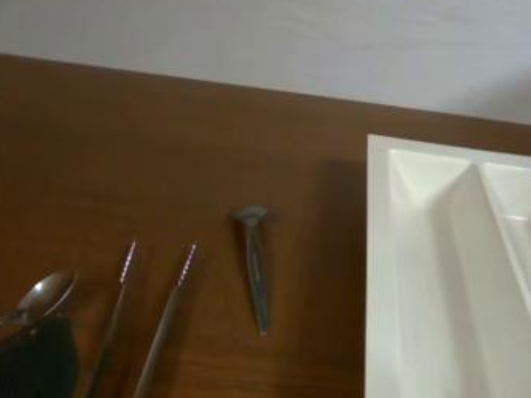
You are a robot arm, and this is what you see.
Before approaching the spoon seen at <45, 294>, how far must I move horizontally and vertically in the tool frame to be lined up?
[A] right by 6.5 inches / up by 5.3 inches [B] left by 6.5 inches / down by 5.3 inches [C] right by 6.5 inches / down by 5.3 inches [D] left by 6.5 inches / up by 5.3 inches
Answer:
B
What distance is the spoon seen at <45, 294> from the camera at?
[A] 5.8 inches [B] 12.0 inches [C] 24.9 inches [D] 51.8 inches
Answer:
B
